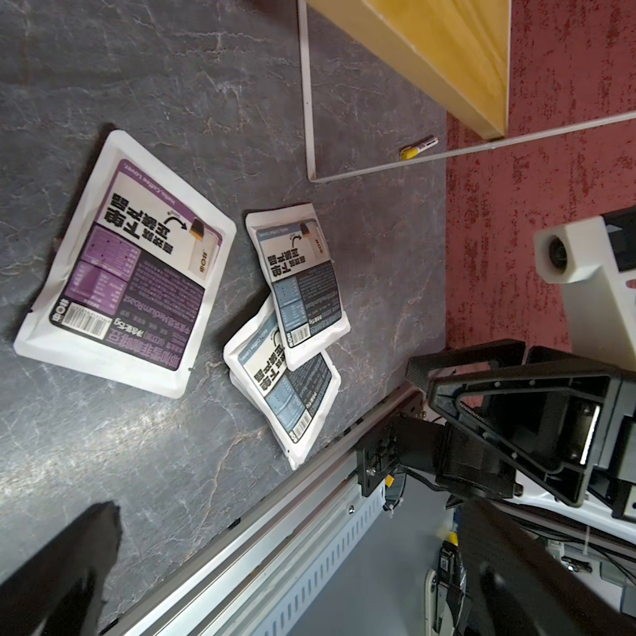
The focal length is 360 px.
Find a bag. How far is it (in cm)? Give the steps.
Location: (117, 316)
Endpoints: (95, 375), (183, 181)
Size in pixels = √((183 − 95)² + (375 − 181)²) = 213 px
True size ≈ 12.1 cm
Depth = focal length × true size ÷ size in pixels = 360 × 12.1 ÷ 213 = 20.5 cm
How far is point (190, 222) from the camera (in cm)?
23.3
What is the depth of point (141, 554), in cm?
22.9
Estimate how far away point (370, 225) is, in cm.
44.0
